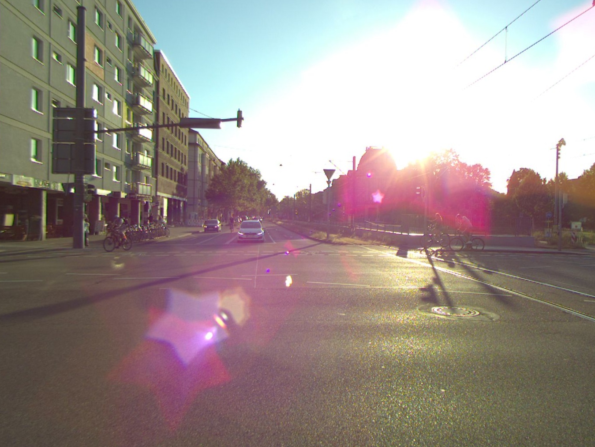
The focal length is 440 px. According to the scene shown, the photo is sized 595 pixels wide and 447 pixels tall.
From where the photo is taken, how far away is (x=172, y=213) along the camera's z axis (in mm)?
62350

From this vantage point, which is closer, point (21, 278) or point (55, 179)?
point (21, 278)

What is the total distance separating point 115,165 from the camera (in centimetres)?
3938

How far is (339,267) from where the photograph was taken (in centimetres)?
1307

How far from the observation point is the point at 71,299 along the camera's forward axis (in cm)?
767

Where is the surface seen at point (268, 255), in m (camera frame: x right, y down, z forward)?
(-1.09, 1.19, 16.83)

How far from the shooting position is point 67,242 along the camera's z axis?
996 inches

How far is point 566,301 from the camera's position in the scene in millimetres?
7969

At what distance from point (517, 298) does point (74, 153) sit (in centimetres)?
2156

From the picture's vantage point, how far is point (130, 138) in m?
42.9

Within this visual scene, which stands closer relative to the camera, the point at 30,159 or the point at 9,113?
the point at 9,113

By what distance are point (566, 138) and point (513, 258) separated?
49711 mm

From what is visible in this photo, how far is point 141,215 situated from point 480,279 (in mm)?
45606

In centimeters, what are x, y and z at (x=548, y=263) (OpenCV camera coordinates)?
(845, 131, 1435)

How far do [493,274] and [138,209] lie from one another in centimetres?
4128

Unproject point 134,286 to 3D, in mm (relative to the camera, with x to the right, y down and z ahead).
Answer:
(-3278, 1228, 9001)

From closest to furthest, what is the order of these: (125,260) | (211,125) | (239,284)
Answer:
(239,284) → (125,260) → (211,125)

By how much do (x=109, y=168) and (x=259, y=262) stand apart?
28.0 meters

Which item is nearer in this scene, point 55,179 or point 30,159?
point 30,159

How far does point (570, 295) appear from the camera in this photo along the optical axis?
8504 mm

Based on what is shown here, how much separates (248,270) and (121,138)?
108ft

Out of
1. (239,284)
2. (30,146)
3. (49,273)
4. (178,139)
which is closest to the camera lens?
(239,284)

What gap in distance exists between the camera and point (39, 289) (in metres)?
8.70
